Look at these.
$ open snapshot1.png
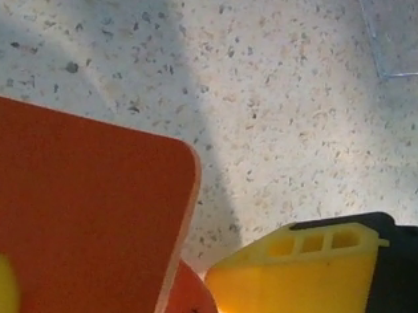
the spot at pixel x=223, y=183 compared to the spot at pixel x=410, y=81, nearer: the spot at pixel x=223, y=183
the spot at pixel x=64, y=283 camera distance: 10.6 centimetres
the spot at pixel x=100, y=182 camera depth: 10.8 centimetres
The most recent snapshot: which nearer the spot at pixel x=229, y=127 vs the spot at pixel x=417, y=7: the spot at pixel x=229, y=127
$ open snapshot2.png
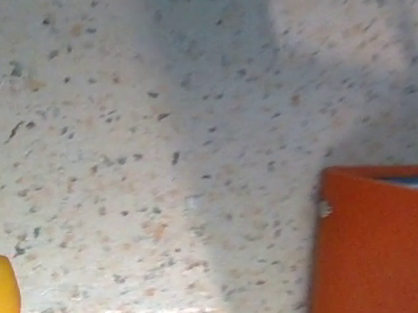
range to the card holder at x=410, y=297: 17.0 centimetres
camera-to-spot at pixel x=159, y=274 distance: 17.7 centimetres
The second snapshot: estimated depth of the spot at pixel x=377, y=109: 19.6 centimetres
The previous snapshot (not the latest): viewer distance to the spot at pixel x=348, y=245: 17.9 centimetres
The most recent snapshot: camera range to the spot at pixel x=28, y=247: 16.0 centimetres
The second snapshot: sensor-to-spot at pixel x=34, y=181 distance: 15.7 centimetres
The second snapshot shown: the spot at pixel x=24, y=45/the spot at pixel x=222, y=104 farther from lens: the spot at pixel x=222, y=104
